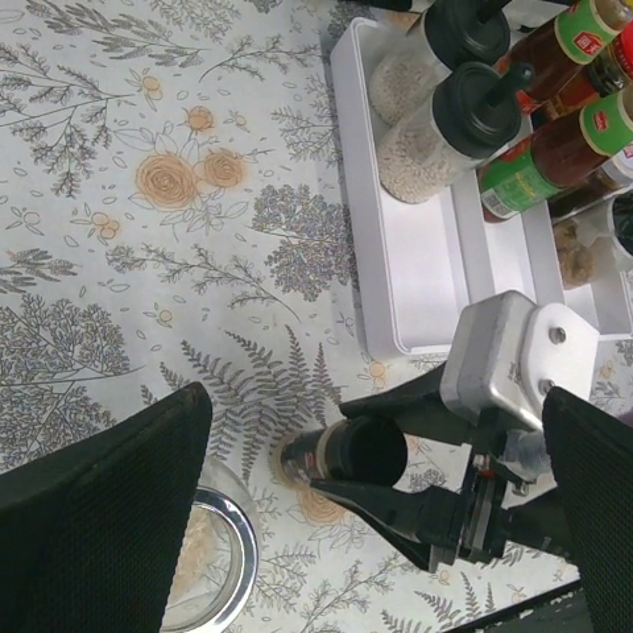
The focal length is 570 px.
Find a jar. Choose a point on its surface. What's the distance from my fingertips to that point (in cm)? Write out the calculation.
Where the fingertips would meet: at (378, 394), depth ≈ 14.9 cm
Jar: at (451, 132), depth ≈ 39.0 cm
Ahead = object depth - fingertip depth = 39.0 - 14.9 = 24.1 cm
Right of the fingertips ≈ 4.7 cm
Down from the fingertips ≈ -14.9 cm
Straight-line distance = sqrt(ahead^2 + right^2 + down^2) = sqrt(24.1^2 + 4.7^2 + (-14.9)^2) = 28.7 cm
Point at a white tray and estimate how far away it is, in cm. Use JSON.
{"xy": [439, 260], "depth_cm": 48.0}
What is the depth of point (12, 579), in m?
0.068
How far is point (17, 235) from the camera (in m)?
0.328
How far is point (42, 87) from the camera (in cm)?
35.1
